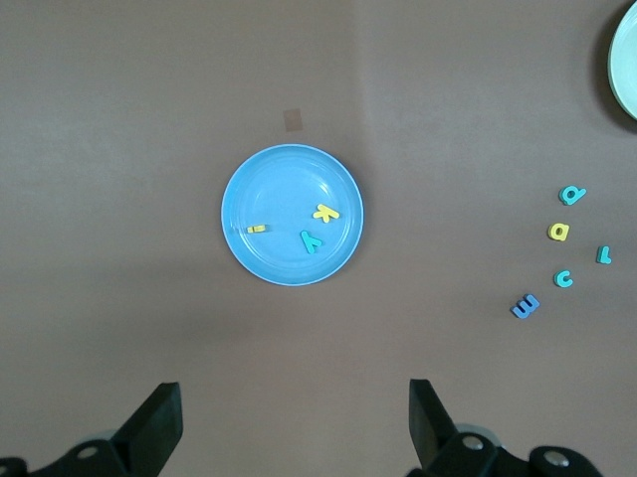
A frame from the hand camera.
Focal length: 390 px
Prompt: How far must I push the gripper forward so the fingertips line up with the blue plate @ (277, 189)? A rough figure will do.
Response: Approximately 39 cm.

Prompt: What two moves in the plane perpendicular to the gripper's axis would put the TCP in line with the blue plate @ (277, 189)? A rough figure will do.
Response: Left: 5 cm; up: 10 cm.

